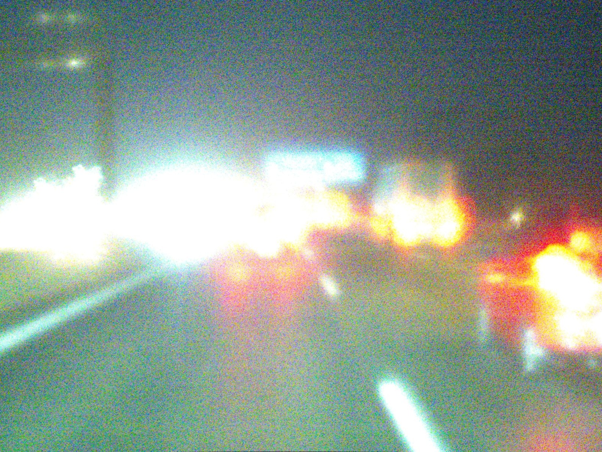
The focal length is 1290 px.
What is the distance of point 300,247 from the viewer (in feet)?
112

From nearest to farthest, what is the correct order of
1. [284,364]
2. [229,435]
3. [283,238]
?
[229,435] → [284,364] → [283,238]

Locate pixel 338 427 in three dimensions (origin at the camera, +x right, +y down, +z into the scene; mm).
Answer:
(259, 1366, 8830)

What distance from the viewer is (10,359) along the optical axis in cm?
1336

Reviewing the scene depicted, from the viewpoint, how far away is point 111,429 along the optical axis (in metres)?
8.92

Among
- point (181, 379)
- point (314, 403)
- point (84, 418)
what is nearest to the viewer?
point (84, 418)

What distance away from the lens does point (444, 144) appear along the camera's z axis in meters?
63.0

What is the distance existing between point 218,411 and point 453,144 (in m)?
54.3

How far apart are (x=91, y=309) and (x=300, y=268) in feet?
50.7

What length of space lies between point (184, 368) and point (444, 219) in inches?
2040

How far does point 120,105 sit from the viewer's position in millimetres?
39408

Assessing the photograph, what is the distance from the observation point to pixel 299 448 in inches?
323

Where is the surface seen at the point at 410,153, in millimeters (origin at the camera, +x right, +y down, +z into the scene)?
(5370, -3535, 63186)

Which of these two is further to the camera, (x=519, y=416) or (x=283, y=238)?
(x=283, y=238)

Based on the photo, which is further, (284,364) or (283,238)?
(283,238)

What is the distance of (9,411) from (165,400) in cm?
125

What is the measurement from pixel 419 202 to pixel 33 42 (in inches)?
1104

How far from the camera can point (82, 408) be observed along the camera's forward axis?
380 inches

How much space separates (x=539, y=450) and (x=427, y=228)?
5541 centimetres

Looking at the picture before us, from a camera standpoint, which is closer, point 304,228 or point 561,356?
point 561,356

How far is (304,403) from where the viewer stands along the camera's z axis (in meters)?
9.98

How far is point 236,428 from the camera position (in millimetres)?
8905

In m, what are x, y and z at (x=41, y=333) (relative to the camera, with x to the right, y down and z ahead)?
(-3.14, 1.29, 15.55)
